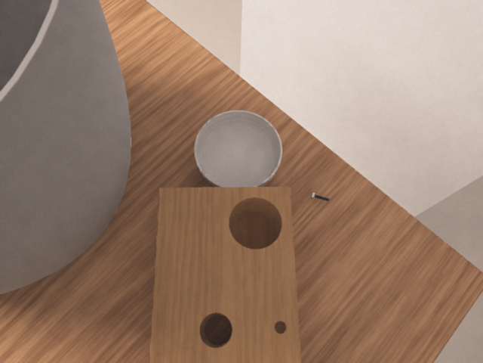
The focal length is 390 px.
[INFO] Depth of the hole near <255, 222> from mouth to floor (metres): 0.041
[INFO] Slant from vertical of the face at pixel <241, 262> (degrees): 90
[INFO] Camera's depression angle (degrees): 69
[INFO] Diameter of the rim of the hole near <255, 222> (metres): 0.040
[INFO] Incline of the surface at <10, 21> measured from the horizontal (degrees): 78
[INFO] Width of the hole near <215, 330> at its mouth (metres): 0.023
